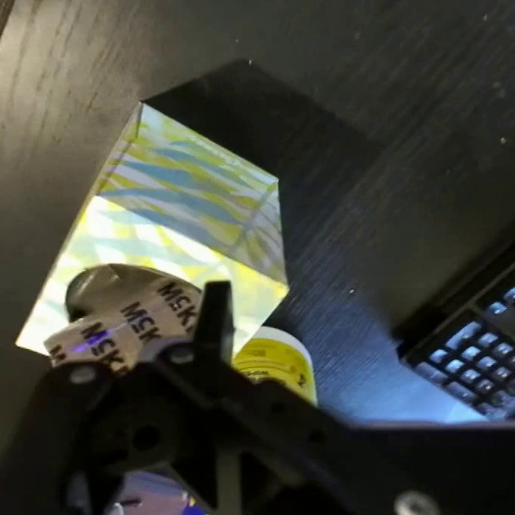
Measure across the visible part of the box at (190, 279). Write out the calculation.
True size ≈ 10.3 cm
Endpoints: (76, 222), (266, 318)
Apparent size = sqrt((266 - 76)^2 + (318 - 222)^2) = 213 px
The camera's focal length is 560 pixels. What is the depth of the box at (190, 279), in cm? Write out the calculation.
Distance = focal length * true size / apparent size = 560 * 10.3 / 213 = 27.1 cm
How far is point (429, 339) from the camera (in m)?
0.44
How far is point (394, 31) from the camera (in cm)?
33.3
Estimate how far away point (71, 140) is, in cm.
38.5
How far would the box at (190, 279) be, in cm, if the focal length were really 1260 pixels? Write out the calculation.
Distance = focal length * true size / apparent size = 1260 * 10.3 / 213 = 60.9 cm
